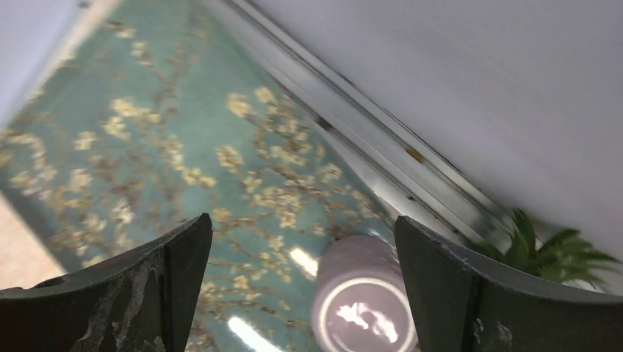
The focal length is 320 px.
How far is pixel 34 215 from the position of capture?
1.178ft

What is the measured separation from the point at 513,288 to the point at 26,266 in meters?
0.49

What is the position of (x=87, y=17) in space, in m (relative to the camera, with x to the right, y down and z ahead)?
(-0.252, -0.181, 0.353)

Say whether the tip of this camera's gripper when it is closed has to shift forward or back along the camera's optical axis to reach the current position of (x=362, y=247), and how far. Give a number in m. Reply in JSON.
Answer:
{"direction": "forward", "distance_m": 0.134}

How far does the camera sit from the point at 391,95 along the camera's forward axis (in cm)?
30.9

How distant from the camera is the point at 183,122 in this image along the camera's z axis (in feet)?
1.08

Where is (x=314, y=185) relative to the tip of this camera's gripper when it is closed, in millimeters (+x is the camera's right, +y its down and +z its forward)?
(6, -13, 170)

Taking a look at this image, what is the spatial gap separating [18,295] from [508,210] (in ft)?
1.18

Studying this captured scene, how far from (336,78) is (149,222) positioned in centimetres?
25.1

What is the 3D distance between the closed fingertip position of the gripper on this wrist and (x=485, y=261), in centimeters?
7.9

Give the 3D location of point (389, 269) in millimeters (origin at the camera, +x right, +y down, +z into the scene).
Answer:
(59, 69, 240)

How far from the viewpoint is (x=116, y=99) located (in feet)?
1.11

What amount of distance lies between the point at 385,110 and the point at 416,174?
0.07 meters

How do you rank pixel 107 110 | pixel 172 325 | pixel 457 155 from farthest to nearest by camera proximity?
pixel 107 110, pixel 457 155, pixel 172 325

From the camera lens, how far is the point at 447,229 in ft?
1.06

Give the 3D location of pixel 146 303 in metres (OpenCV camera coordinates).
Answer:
(-0.046, 0.035, 0.088)

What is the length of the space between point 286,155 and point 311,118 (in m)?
0.04

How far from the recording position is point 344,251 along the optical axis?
28.6 cm

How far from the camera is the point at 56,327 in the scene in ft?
0.19

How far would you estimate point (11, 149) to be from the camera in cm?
35.7

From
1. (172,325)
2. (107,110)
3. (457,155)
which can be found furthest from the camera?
(107,110)

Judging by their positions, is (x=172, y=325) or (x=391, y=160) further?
(x=391, y=160)

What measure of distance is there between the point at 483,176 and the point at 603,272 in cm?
12.1

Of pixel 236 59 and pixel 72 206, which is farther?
pixel 72 206

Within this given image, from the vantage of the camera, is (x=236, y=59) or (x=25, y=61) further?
(x=25, y=61)

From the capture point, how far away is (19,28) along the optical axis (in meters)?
0.33

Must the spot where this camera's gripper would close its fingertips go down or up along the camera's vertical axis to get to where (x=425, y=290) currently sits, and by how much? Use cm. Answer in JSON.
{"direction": "down", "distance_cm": 1.9}
